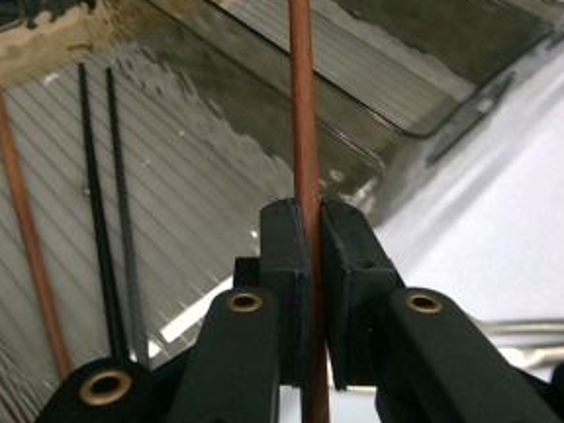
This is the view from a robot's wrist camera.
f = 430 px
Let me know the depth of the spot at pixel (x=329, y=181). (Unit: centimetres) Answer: around 20.2 cm
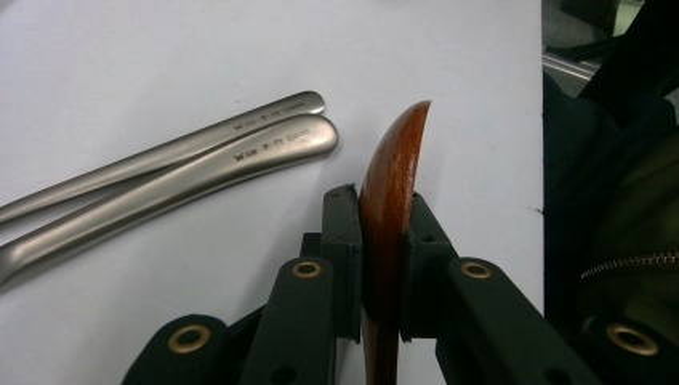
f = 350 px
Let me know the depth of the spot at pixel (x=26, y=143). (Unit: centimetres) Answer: around 11.9 cm
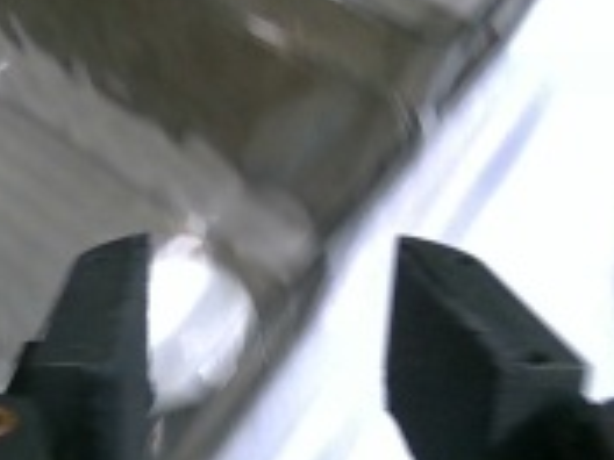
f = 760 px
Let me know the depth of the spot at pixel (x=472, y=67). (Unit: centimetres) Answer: around 27.6 cm
